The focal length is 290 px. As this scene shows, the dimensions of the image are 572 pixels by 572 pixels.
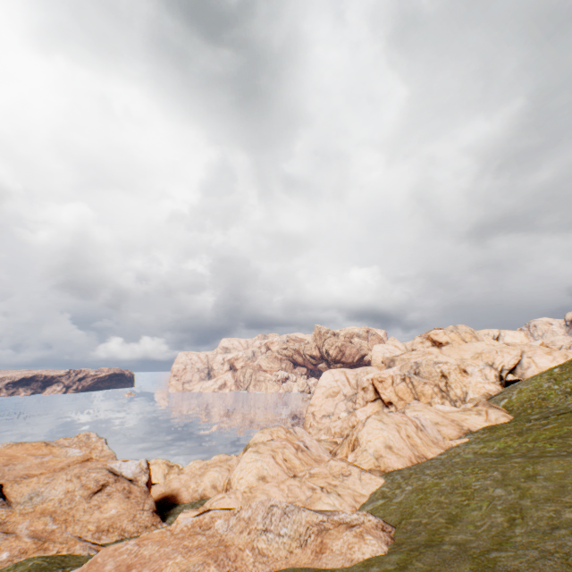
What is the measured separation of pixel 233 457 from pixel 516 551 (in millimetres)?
42156

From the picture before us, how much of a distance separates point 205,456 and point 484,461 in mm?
64310

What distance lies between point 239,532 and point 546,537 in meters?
14.9

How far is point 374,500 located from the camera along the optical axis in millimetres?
22906

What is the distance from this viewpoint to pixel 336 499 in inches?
894

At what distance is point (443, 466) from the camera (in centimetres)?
2622

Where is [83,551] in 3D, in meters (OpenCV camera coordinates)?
(-14.49, 19.03, 20.47)

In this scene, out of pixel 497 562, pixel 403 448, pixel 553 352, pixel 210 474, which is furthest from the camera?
pixel 553 352

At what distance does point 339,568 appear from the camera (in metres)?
13.4

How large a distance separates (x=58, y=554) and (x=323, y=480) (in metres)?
20.1

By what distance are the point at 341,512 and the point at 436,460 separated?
1890cm

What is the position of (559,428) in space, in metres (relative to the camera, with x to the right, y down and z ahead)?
(29.11, 15.15, 30.39)

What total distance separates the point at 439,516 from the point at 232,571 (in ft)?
41.1

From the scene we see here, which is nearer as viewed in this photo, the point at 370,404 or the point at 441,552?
the point at 441,552

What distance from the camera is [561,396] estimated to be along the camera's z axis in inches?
1945

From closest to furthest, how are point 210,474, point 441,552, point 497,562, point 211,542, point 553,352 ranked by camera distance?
1. point 497,562
2. point 441,552
3. point 211,542
4. point 210,474
5. point 553,352

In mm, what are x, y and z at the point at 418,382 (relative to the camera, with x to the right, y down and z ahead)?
(33064, 23936, 71250)

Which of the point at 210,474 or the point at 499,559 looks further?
the point at 210,474

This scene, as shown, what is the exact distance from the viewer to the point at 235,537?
1633 centimetres

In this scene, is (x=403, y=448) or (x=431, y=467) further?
(x=403, y=448)

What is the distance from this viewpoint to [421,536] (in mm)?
15617

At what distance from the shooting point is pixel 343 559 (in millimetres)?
14039

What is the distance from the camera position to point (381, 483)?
26047 mm
